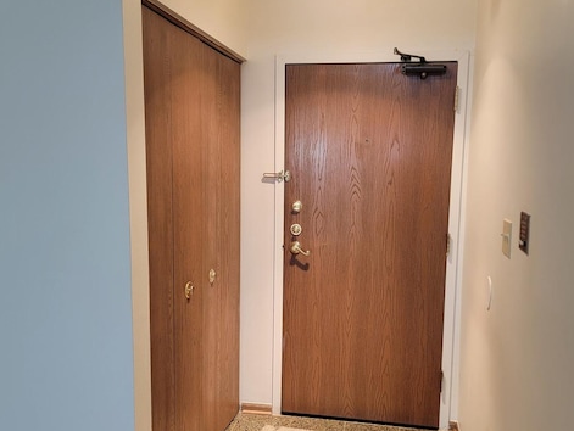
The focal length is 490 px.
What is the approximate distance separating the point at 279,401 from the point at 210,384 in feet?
1.97

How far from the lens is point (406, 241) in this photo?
2617 millimetres

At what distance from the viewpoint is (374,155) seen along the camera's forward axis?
260 cm

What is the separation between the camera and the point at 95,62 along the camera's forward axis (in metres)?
1.54

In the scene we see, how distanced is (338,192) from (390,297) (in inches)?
25.1

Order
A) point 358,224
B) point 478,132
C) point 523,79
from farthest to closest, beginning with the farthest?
point 358,224 → point 478,132 → point 523,79

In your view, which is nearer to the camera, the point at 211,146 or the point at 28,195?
the point at 28,195

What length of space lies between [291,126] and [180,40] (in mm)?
869

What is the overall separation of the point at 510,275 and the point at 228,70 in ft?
5.56

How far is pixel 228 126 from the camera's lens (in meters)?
2.55

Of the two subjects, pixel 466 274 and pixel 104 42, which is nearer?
pixel 104 42

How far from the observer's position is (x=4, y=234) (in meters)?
1.66

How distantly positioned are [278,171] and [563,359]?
192cm

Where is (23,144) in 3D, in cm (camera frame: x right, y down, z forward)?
(-84, -23, 161)

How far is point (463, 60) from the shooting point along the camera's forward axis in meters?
2.47

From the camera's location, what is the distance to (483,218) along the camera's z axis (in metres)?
2.05

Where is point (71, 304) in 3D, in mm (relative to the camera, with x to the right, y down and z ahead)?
(-701, 292, 1637)

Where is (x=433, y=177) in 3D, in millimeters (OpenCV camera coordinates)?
(765, -200, 2555)

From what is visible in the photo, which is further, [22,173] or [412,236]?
[412,236]

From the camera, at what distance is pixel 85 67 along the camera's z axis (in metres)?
1.55

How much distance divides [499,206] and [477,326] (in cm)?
63

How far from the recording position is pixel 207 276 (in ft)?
7.60

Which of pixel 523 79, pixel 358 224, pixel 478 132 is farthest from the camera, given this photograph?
pixel 358 224
